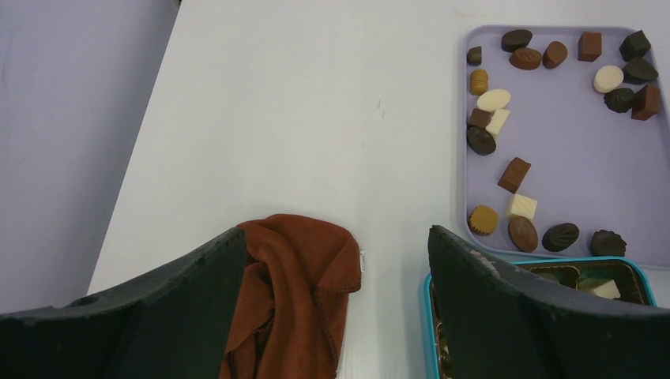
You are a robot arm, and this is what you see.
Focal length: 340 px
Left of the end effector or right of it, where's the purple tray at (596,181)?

The purple tray at (596,181)? right.

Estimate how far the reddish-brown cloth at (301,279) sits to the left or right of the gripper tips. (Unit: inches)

Maybe 1.4 in left.

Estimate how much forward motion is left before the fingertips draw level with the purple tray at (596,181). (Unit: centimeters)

Roughly 15.8 cm ahead of the tips.

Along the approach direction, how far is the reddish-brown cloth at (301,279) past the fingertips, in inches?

The reddish-brown cloth at (301,279): 2.6 in.

